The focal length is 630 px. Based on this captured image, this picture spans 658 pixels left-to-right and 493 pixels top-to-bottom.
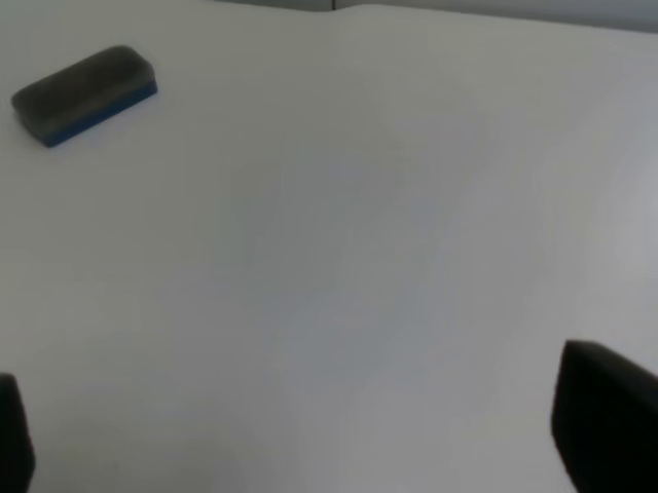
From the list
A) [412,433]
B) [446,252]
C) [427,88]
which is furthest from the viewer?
[427,88]

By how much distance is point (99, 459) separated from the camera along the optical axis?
338 millimetres

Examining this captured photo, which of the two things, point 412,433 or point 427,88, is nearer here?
point 412,433

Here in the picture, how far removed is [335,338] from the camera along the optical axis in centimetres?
37.2

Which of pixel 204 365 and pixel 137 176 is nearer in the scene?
pixel 204 365

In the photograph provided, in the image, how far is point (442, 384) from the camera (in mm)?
352

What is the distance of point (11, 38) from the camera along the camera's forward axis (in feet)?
1.826

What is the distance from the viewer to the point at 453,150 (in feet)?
1.481

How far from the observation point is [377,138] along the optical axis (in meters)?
0.462

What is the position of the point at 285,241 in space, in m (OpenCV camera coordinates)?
(-0.033, -0.012, 0.414)

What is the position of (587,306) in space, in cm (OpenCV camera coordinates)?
(14.9, 2.8, 37.5)

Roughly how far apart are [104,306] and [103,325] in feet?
0.043

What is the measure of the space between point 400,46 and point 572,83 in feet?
0.454

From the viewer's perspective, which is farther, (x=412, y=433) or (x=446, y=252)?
(x=446, y=252)

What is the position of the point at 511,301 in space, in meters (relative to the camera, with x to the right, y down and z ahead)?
(0.106, 0.025, 0.379)

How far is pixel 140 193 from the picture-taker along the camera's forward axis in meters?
0.444

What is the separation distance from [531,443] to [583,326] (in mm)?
79

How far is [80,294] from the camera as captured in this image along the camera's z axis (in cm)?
39.9

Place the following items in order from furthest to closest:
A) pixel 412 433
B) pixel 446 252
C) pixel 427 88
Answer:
1. pixel 427 88
2. pixel 446 252
3. pixel 412 433

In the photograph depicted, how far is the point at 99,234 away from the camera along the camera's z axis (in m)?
0.426

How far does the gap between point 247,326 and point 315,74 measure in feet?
0.758

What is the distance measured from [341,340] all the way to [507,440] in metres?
0.105

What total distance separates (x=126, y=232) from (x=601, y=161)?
0.327 metres
